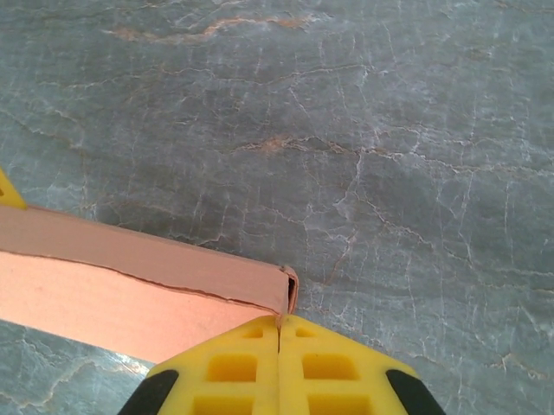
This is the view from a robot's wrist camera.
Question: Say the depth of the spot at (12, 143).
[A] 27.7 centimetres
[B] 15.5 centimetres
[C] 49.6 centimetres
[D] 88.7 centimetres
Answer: A

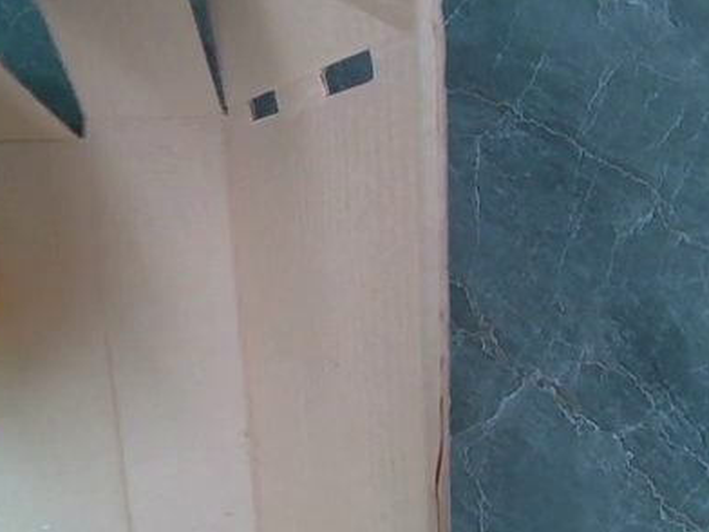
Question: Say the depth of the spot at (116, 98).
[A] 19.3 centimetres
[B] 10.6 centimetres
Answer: A

